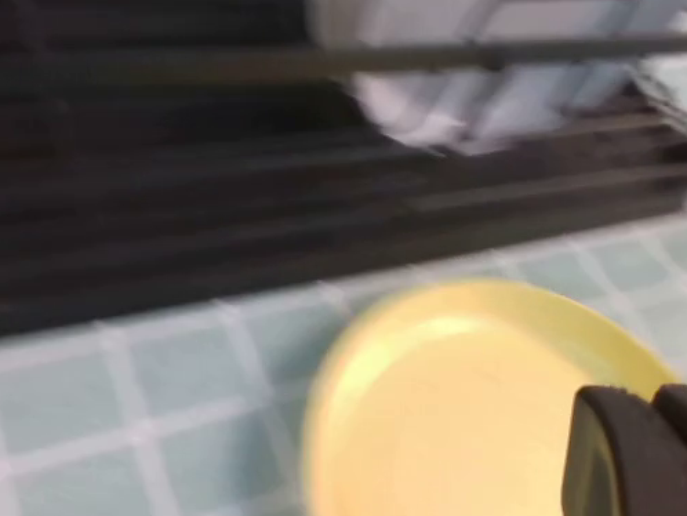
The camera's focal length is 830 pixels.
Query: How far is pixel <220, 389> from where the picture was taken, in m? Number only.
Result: 0.314
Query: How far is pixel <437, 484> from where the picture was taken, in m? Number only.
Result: 0.315
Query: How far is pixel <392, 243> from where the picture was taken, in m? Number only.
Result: 0.373
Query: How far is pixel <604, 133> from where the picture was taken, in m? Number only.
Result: 0.464
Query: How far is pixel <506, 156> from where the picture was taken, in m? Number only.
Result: 0.429
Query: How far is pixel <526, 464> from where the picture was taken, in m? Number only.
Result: 0.331
